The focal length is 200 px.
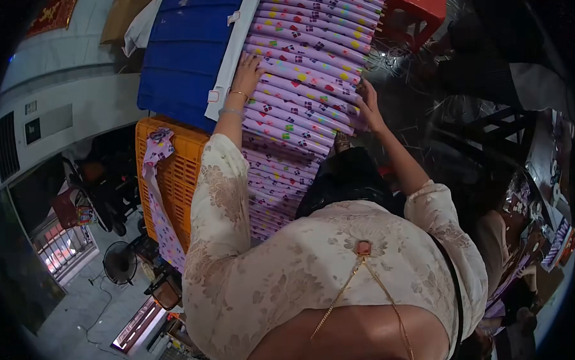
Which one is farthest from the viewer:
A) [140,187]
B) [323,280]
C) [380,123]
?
[140,187]

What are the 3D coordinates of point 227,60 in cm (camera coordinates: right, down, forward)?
(-15.1, -30.4, 41.3)

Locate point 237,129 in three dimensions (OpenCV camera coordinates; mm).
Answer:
(-108, -108, 404)

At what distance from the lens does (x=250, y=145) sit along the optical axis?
905mm

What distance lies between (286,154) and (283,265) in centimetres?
71.8

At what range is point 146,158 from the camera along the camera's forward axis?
498 mm

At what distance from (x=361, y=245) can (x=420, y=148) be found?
4.047ft

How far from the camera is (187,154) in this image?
0.575 m

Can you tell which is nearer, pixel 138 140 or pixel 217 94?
pixel 217 94

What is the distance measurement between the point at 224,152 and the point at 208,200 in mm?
102

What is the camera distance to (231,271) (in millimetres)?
196

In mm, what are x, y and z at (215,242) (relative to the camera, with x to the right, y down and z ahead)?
(-90, 78, 226)

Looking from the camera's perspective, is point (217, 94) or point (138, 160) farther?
point (138, 160)

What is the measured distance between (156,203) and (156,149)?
0.763ft

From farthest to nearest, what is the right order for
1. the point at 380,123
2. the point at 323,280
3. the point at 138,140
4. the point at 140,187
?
the point at 140,187
the point at 138,140
the point at 380,123
the point at 323,280

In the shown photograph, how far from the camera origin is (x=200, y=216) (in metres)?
0.255

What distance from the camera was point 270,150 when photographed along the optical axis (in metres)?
0.895

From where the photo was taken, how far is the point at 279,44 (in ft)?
1.548

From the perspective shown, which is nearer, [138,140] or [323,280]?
[323,280]

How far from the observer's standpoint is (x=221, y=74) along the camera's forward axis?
1.420 feet

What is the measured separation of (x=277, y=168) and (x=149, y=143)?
0.567 metres

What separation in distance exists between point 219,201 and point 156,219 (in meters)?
0.607

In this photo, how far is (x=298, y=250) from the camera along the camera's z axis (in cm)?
22.0
